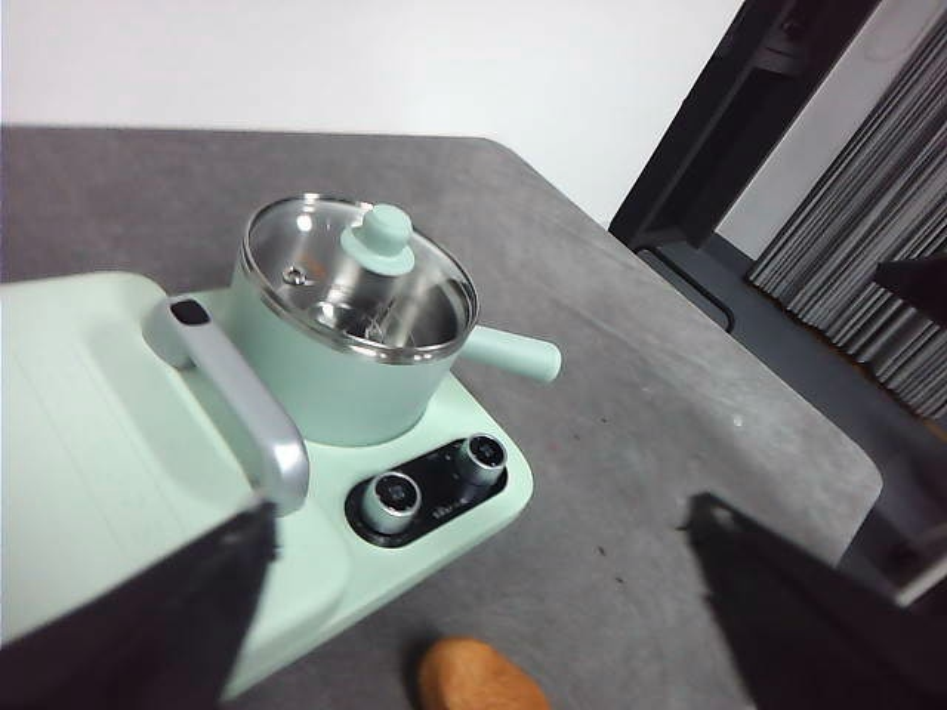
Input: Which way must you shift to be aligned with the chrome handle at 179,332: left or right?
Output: Left
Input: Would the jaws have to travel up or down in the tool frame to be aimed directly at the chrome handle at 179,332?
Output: Down
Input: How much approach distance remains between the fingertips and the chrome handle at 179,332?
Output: Approx. 233 mm
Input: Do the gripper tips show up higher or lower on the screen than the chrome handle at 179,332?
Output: Lower
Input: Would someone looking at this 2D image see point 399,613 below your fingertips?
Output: Yes
